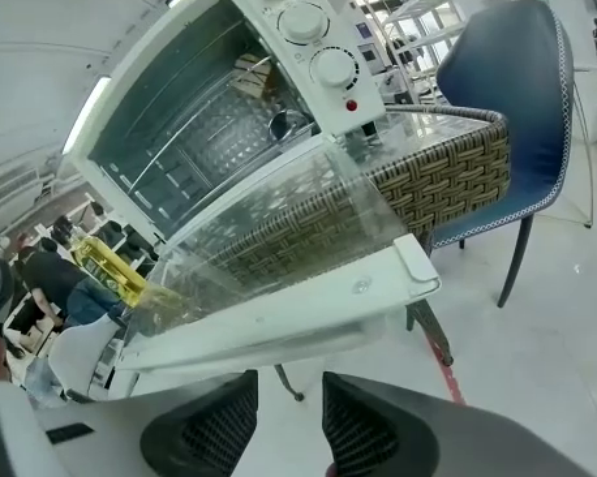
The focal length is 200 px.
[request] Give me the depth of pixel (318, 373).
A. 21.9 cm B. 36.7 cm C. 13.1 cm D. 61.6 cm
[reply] D
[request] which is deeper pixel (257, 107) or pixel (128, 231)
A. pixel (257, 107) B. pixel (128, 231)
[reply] B
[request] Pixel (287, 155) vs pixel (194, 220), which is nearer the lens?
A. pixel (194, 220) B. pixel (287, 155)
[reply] B
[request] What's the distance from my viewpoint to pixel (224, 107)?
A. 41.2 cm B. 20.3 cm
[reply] A
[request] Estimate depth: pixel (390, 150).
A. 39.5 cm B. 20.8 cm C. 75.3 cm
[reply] B
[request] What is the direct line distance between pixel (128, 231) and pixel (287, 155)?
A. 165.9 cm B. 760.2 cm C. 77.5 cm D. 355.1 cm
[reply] D
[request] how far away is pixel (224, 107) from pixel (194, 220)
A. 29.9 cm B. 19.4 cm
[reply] A
